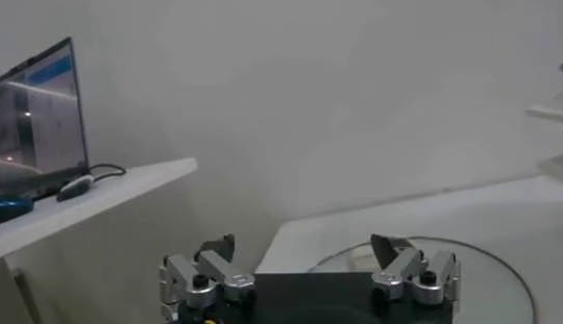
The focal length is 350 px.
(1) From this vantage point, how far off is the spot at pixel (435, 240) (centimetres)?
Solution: The spot at pixel (435, 240) sits 51.4 centimetres from the camera.
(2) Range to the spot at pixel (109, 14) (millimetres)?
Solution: Looking through the camera, the spot at pixel (109, 14) is about 763 millimetres away.
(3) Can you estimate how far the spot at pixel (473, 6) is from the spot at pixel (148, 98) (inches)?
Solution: The spot at pixel (473, 6) lies at a distance from the spot at pixel (148, 98) of about 26.8 inches.
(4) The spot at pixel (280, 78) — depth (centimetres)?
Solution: The range from the camera to the spot at pixel (280, 78) is 70.5 centimetres.
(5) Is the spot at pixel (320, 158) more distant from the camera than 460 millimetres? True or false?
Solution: True
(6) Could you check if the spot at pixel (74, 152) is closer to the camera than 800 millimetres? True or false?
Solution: True
